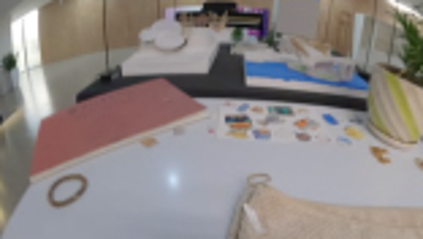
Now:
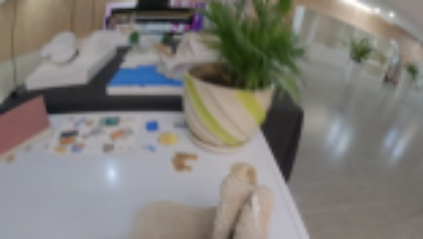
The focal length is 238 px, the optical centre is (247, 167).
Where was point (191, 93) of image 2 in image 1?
[393, 91]
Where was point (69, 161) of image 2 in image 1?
[258, 147]
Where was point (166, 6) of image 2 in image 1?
[234, 11]
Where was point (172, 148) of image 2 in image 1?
[363, 141]
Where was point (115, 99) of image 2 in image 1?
[257, 90]
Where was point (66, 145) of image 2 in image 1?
[242, 130]
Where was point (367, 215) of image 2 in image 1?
out of view
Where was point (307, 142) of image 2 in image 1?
hidden
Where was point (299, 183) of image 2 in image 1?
hidden
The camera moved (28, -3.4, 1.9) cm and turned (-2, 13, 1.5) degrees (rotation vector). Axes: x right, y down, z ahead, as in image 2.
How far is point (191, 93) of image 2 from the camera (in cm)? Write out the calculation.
Match in image 1: (393, 91)
Lens distortion: too large to triangulate
Depth by eye ≈ 39.6 cm
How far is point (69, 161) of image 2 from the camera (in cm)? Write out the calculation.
Match in image 1: (258, 147)
Lens distortion: too large to triangulate
Depth by eye ≈ 36.5 cm
